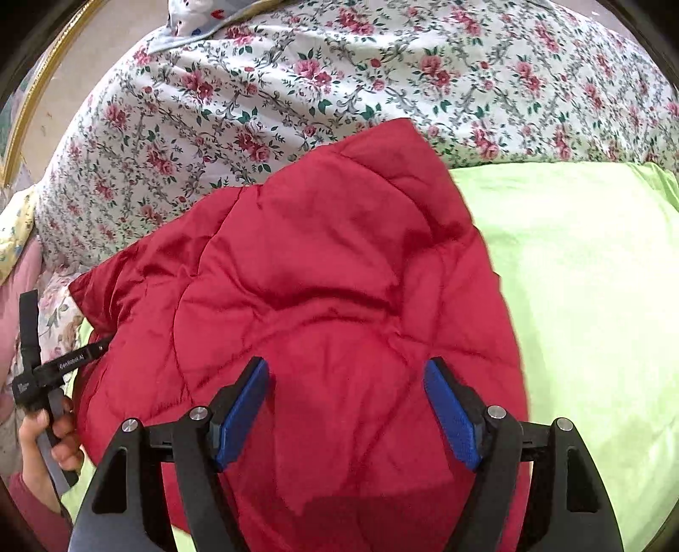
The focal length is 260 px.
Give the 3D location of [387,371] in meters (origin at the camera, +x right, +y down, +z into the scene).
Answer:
(0.020, 0.038, 0.117)

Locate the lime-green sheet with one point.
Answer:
[586, 297]

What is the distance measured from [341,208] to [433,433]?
0.406 ft

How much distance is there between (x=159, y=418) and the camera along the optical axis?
11.2cm

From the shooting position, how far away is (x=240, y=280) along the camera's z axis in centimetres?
14.6

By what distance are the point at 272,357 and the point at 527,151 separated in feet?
1.252

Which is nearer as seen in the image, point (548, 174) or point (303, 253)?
point (303, 253)

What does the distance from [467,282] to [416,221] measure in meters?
0.046

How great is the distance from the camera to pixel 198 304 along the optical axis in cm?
14.6

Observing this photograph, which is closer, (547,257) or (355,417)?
(355,417)

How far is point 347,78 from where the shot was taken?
0.744 feet

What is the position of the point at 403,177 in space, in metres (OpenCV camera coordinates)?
(0.036, -0.069, 0.146)

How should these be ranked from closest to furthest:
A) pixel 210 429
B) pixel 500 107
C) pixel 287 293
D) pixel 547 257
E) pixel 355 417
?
pixel 210 429 → pixel 355 417 → pixel 287 293 → pixel 547 257 → pixel 500 107

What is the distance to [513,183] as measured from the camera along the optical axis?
0.817 ft

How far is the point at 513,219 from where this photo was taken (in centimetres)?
22.2

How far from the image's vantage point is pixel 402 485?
3.36 inches

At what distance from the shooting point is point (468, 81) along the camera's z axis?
21.9 centimetres

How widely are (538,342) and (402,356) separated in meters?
0.120
